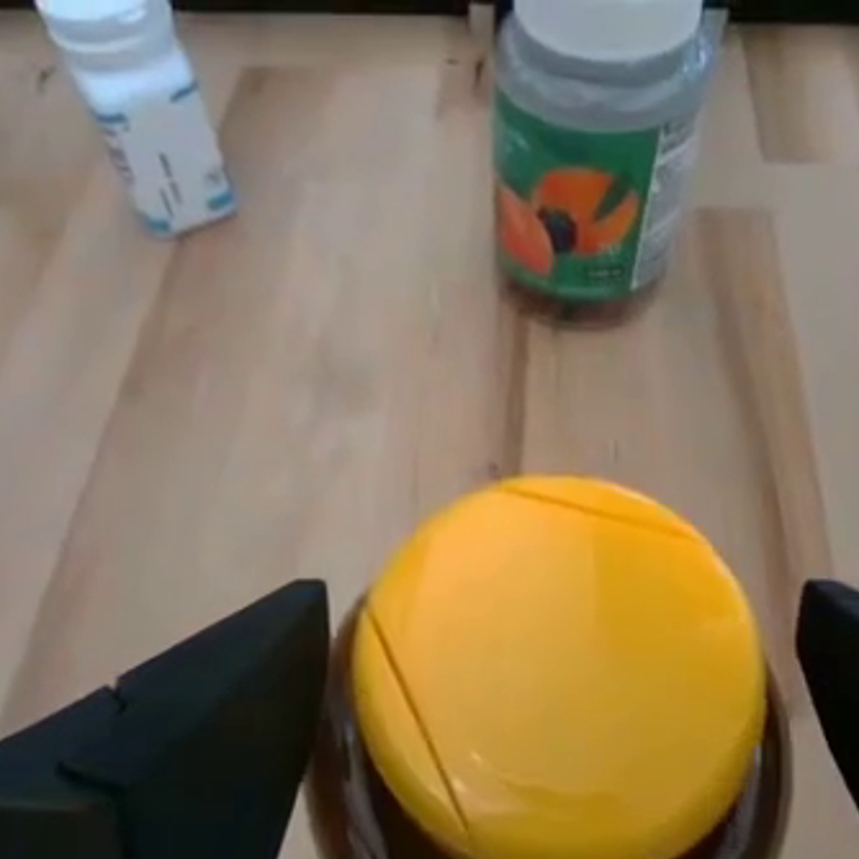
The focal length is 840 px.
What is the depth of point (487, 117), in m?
0.36
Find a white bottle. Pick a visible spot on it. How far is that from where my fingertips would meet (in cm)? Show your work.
Where the fingertips would meet: pixel (575, 610), depth ≈ 10.9 cm
White bottle: pixel (155, 142), depth ≈ 28.9 cm
Ahead = object depth − fingertip depth = 28.9 − 10.9 = 18.0 cm
Right of the fingertips ≈ -12.8 cm
Down from the fingertips ≈ -13.1 cm
Straight-line distance = √(ahead² + right² + down²) = √(18.0² + (-12.8)² + (-13.1)²) = 25.7 cm
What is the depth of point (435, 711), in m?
0.09
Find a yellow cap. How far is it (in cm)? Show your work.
Pixel: (561, 657)
Opposite edges: (445, 509), (676, 855)
Apparent span = √((676 − 445)² + (855 − 509)²) = 416 px
Real span ≈ 4.5 cm
Depth = focal length × real span ÷ apparent span = 840 × 4.5 ÷ 416 = 9.1 cm
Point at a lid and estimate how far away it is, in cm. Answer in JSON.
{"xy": [595, 39], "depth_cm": 21.5}
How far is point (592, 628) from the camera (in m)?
0.09
